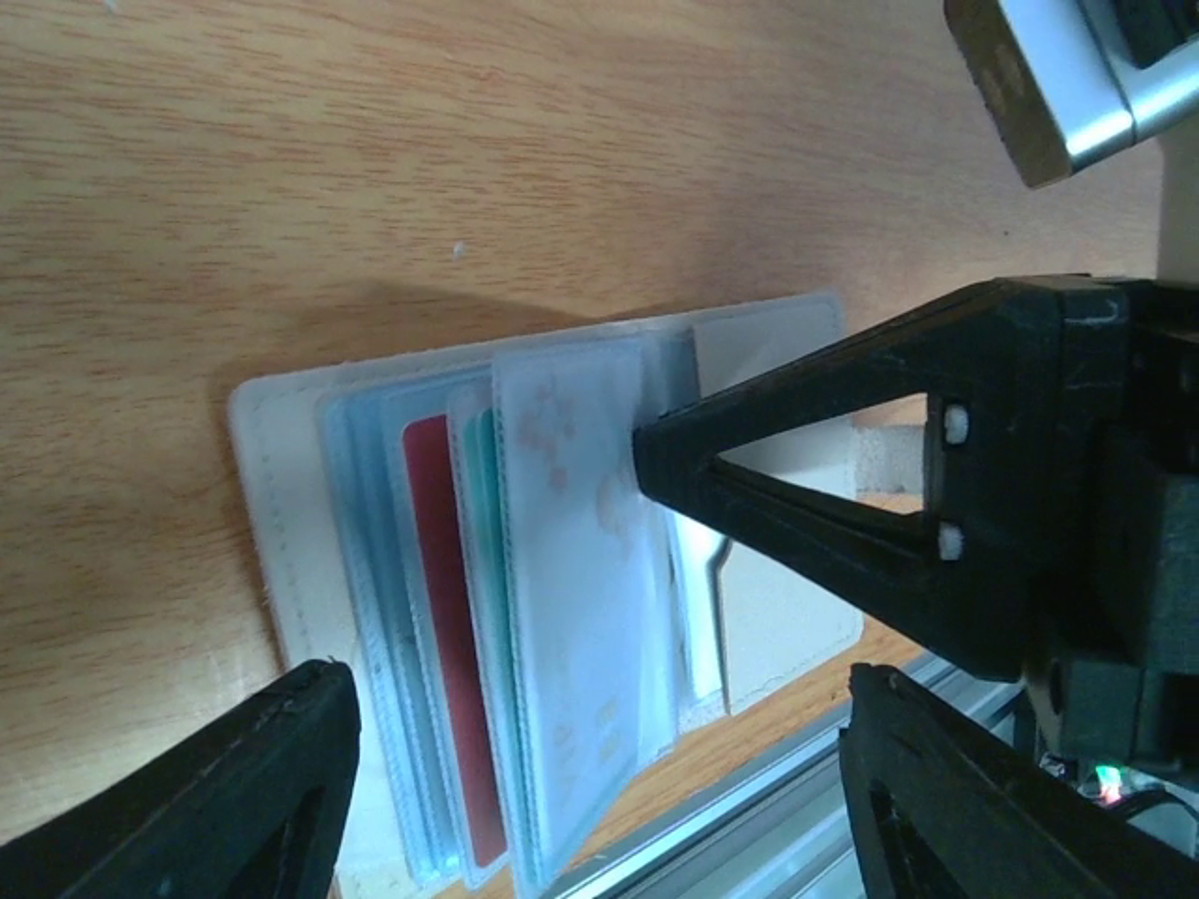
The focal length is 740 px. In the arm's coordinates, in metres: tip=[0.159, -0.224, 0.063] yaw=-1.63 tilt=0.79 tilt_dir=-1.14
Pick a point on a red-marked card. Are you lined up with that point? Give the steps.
Red-marked card: at (426, 439)
Going straight down, the gripper lands at: (428, 612)
Offset right in the picture: about 0.001 m
Offset up in the picture: about 0.030 m
Picture right, in the arm's axes = (cos(yaw), sin(yaw)) = (cos(-1.63), sin(-1.63)) = (-0.059, -0.998)
Picture up, in the arm's axes = (-sin(yaw), cos(yaw)) = (0.998, -0.059)
Move = offset right * picture right + offset up * picture up = 0.001 * (-0.059, -0.998) + 0.030 * (0.998, -0.059) = (0.030, -0.003) m
Target = tip + move = (0.159, -0.224) + (0.030, -0.003) = (0.189, -0.227) m
Distance to move = sqrt(0.030^2 + (-0.003)^2) = 0.030 m
Lined up (within 0.02 m)? 0.030 >= 0.02, so no
